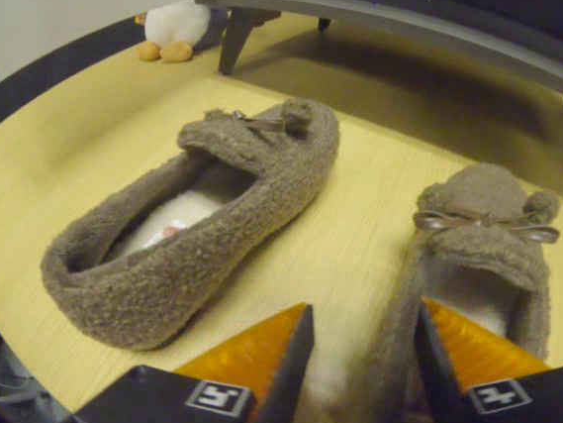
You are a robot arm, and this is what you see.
Give me the range from the camera to the point at (221, 225). Round it. Tell me briefly. Answer: It's roughly 0.16m from the lens.
How far away does the point at (147, 56) sit from the point where this was shot? Round it. Tell me briefly. Answer: That's 0.42m.
Find which of the point at (437, 140) and the point at (220, 395) lies farther from the camera. Tell me briefly. Answer: The farther one is the point at (437, 140).
The point at (504, 12) is how far from the camera? Round it. Tell me briefly. Answer: Approximately 0.28m.
How much distance separates the camera from the point at (422, 219)? Round it. Tell me briefly. Answer: I'd estimate 0.15m.
